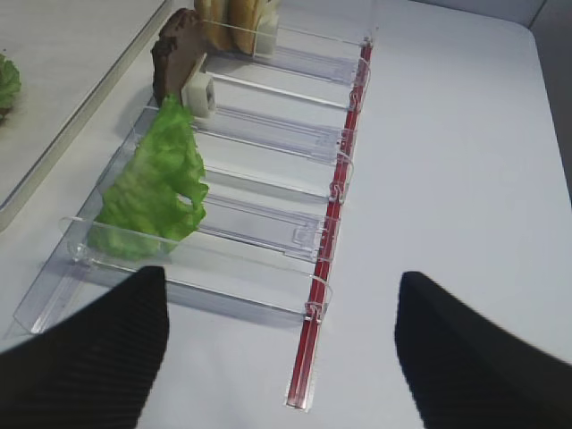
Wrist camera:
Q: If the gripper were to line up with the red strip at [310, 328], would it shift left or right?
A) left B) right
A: B
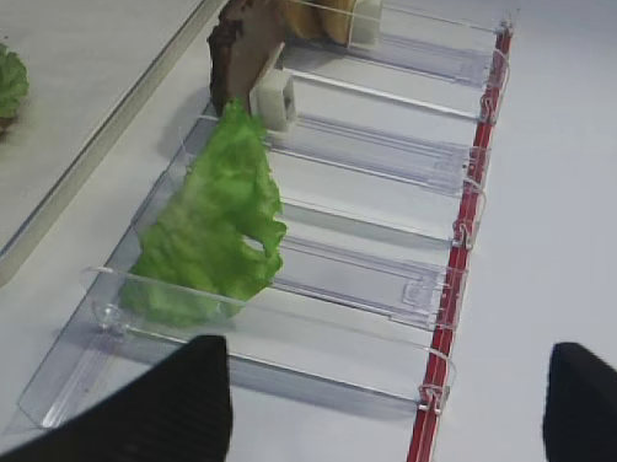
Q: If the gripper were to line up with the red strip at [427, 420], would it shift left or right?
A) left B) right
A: B
